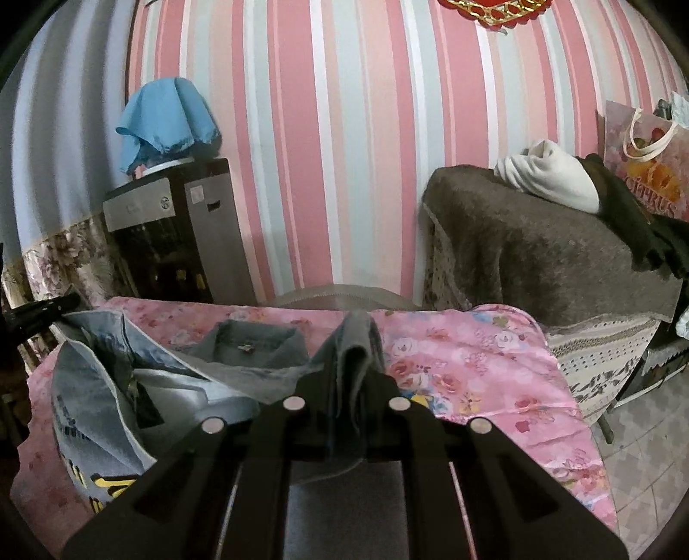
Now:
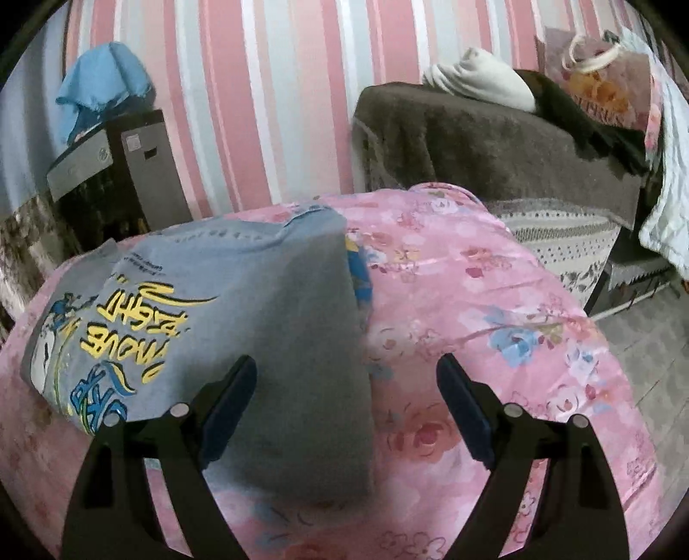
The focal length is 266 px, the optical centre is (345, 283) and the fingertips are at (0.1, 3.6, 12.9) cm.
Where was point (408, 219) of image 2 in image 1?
[475, 361]
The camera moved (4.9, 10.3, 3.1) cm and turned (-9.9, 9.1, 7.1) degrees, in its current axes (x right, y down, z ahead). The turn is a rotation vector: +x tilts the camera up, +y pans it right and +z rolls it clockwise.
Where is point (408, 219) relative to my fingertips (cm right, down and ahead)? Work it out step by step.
Same point in image 1: (475, 361)
Lens distortion: too large to triangulate
Estimated depth ~ 31.2 cm
Right of the camera ~ 7.7 cm
Down from the camera ~ -7.8 cm
From the fingertips = (right, down, depth) - fingertips = (7.7, -7.8, 31.2) - (0.1, 3.6, 12.9) = (7.6, -11.4, 18.3) cm
Would the fingertips close on that exact spot? no
